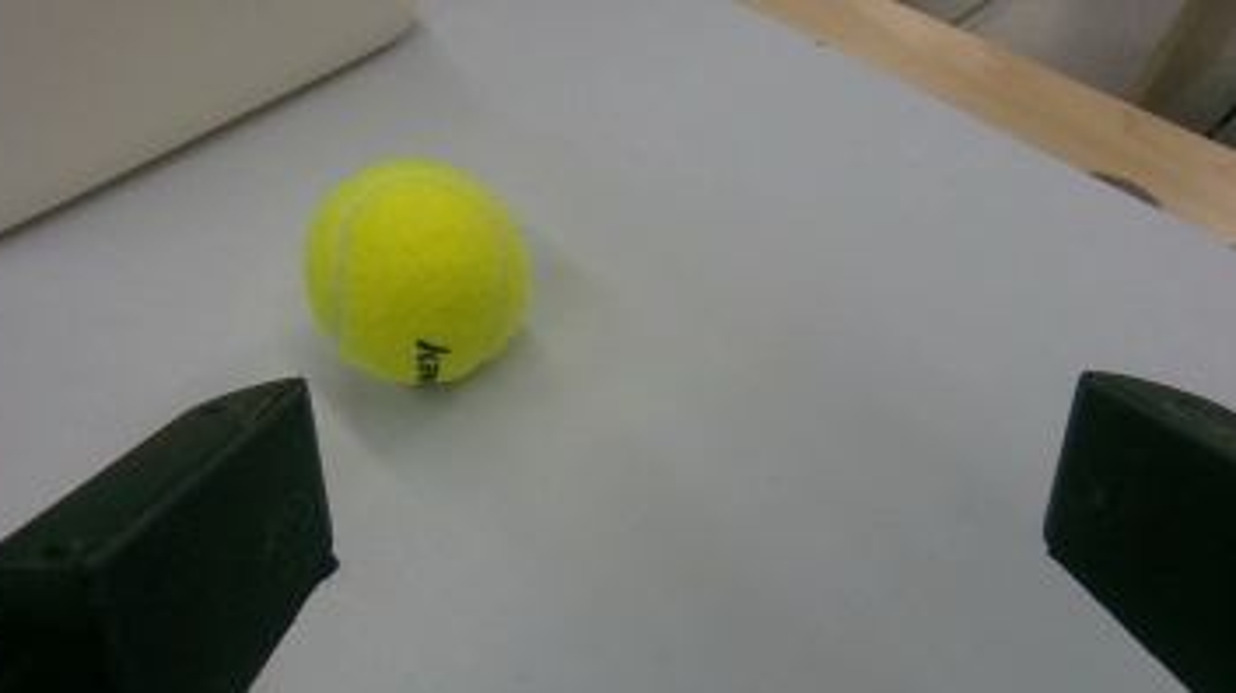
Which is nearer the left edge of the frame, the wooden strip or the yellow tennis ball? Format: JSON
Answer:
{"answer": "the yellow tennis ball"}
In standard pixel coordinates, does the yellow tennis ball have a smaller x-coordinate than the wooden strip? Format: JSON
Answer:
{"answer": "yes"}
